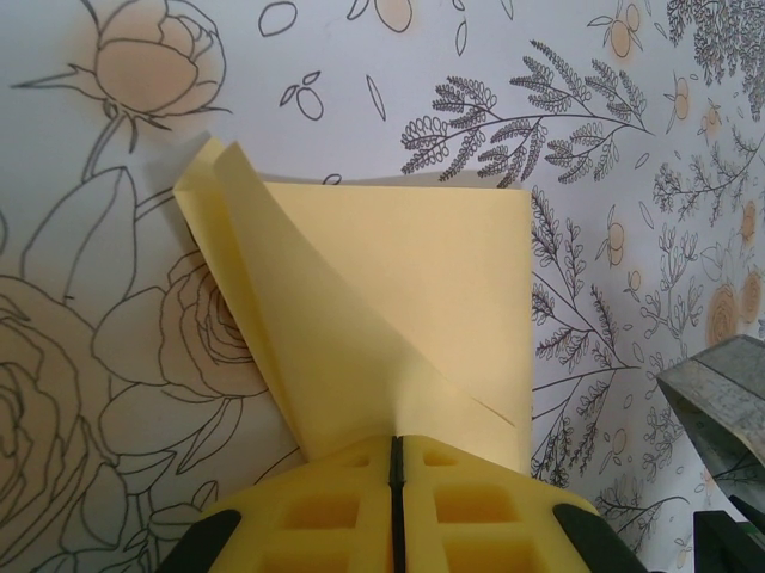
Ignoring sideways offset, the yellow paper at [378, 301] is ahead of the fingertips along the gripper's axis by one centimetre.
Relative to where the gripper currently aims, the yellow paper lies zero centimetres left and three centimetres up.
